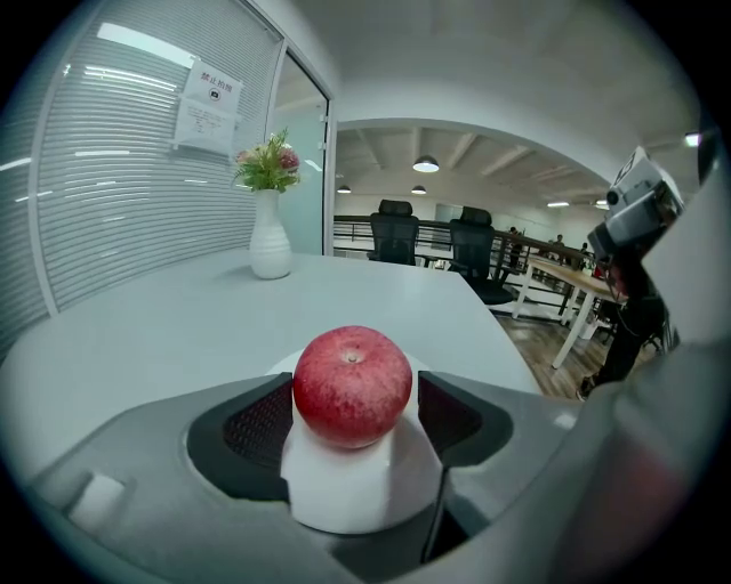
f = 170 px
the spot at pixel (379, 217) distance from lens ... 1.75m.
sensor-to-spot at pixel (430, 159) distance ... 2.66m.
the spot at pixel (500, 244) vs the spot at pixel (401, 434) nearer camera ... The spot at pixel (401, 434).
